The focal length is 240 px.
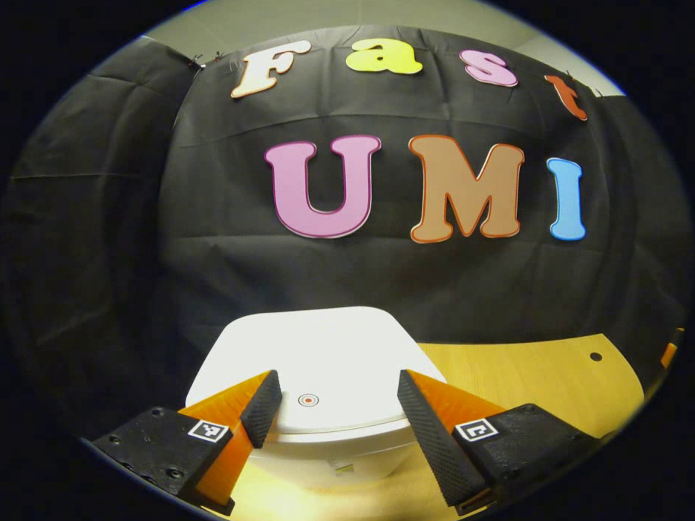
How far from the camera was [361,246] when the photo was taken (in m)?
0.62

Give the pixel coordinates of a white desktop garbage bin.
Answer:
(312, 365)

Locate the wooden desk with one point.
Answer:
(535, 381)

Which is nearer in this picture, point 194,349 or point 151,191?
point 151,191

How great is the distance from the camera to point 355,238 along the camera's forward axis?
0.61m

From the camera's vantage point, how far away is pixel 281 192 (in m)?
0.61

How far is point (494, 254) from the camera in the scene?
56.5 centimetres

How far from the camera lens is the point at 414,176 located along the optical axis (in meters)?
0.53

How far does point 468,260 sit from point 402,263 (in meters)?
0.19

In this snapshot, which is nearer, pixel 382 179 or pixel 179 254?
pixel 382 179

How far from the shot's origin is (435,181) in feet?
1.70

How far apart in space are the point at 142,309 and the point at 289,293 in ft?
1.62

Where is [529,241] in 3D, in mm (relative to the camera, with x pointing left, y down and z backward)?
(-525, -64, -526)

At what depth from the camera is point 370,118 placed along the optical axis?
0.50 meters

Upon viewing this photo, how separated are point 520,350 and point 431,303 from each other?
1.019ft

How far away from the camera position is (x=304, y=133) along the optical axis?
545mm

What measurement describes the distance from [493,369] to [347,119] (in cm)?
78.1

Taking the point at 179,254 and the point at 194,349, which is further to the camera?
the point at 194,349

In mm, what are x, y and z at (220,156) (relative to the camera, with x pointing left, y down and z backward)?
(391, -366, -584)
